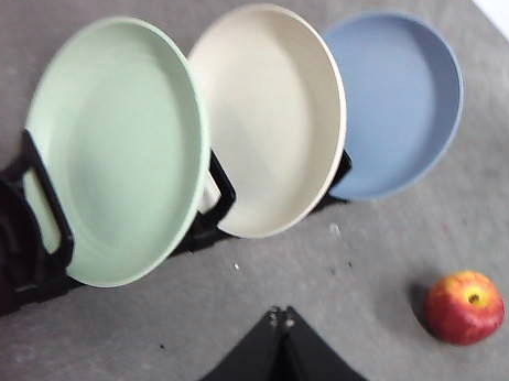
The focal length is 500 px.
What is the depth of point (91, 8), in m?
0.59
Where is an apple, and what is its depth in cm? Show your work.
Position in the image: (465, 311)
Edge pixels: (427, 326), (498, 290)
Apparent size = sqrt((498 - 427)^2 + (326 - 290)^2) = 80 px
True size: about 7.8 cm
Depth = focal length * true size / apparent size = 500 * 7.8 / 80 = 48.8 cm
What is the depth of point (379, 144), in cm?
53.5
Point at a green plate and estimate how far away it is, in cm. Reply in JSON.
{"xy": [115, 122], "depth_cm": 40.8}
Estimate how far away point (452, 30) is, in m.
0.90
